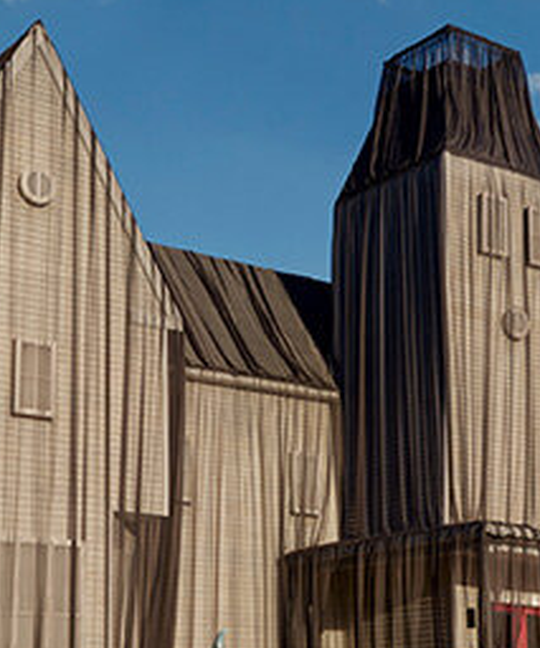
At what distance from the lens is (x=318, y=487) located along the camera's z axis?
84.4ft

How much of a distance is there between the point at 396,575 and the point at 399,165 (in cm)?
777

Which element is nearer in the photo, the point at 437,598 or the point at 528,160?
the point at 437,598

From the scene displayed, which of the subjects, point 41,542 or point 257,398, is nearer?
point 41,542

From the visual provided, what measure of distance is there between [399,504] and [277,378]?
9.52ft

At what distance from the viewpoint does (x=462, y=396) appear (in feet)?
82.7

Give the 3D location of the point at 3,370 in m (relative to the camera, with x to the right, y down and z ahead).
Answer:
(-3.70, 0.65, 20.89)

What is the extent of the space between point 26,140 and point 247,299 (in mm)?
6753

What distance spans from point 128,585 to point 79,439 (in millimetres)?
2171

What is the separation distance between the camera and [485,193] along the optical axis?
26231mm

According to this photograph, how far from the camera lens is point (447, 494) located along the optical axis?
24692mm

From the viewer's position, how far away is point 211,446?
2421cm

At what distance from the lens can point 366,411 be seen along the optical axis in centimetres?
2620

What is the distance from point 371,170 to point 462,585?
312 inches

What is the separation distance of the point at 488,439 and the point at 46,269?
8258mm

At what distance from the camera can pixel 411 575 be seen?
22349 mm

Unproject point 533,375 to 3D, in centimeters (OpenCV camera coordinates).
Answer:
(452, 89, 2622)

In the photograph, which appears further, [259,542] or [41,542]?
[259,542]

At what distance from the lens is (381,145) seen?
90.2 ft

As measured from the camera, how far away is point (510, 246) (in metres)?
26.3

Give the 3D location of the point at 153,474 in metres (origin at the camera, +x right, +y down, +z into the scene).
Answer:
(-1.69, 2.18, 21.85)
